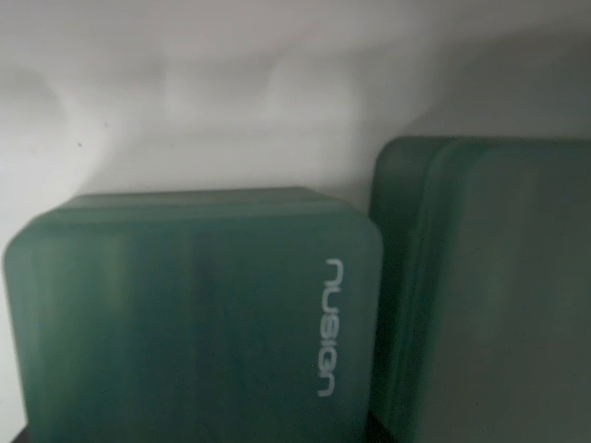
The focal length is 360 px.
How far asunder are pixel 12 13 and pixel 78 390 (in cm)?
6.8

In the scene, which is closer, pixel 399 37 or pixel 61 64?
pixel 61 64

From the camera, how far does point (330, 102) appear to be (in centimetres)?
8.4

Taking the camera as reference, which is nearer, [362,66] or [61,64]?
[61,64]

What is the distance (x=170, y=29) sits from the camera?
0.07 m

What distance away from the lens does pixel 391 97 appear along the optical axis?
8.9 cm

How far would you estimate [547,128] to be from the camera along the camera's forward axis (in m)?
0.11

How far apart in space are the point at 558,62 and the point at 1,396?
16.0 centimetres

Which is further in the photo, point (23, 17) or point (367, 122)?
point (367, 122)

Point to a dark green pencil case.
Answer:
[192,366]

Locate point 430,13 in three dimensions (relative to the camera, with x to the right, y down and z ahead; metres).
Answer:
(0.028, -0.043, 0.086)

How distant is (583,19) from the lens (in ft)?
0.33

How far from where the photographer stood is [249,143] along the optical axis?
0.08m

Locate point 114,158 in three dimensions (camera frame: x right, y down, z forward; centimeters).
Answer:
(-4.0, -1.3, 7.1)

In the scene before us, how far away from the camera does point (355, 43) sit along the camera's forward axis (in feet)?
0.27

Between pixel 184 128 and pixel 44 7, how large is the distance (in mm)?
35

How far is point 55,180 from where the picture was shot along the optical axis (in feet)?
0.22
